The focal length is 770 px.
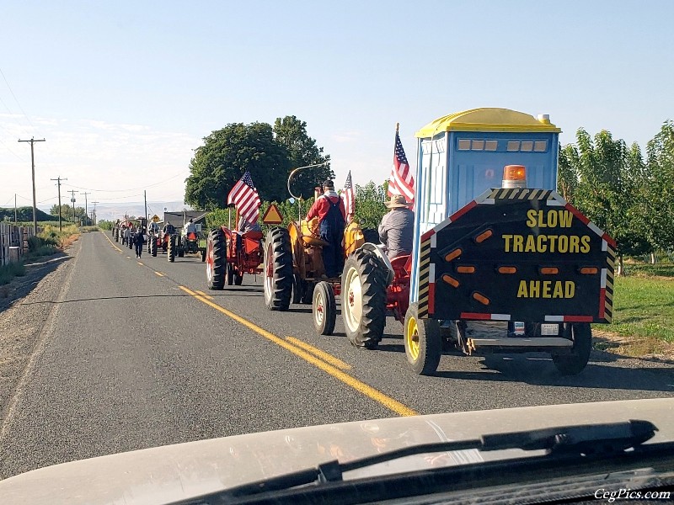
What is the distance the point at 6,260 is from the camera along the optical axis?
1276 inches

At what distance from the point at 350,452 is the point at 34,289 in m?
20.5

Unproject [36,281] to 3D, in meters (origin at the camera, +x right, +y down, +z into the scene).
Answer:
(-9.47, 0.92, 24.42)

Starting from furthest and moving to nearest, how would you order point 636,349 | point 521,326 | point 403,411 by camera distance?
1. point 636,349
2. point 521,326
3. point 403,411

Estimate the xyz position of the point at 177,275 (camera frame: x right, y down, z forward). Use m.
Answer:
(-4.87, 0.71, 23.61)

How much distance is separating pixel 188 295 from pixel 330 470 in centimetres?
1518

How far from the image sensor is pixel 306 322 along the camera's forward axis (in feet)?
39.4

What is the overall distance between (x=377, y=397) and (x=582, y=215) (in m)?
2.61

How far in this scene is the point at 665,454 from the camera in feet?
7.36

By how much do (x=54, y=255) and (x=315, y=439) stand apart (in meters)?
48.6

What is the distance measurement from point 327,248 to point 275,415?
7.08 metres

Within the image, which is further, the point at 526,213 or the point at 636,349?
the point at 636,349

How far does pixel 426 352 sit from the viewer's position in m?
7.52

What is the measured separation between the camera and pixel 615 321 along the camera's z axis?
1187cm

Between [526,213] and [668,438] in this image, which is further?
[526,213]

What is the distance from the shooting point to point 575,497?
189 cm

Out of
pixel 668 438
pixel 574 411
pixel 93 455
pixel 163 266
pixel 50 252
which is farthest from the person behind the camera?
pixel 50 252

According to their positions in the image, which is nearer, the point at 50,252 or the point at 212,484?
the point at 212,484

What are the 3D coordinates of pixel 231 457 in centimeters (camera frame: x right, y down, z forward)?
(-31, 60, 226)

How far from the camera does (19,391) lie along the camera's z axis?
7301mm

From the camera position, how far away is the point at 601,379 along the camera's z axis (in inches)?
301

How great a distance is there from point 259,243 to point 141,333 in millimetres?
7470

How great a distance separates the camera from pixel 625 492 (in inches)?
75.7
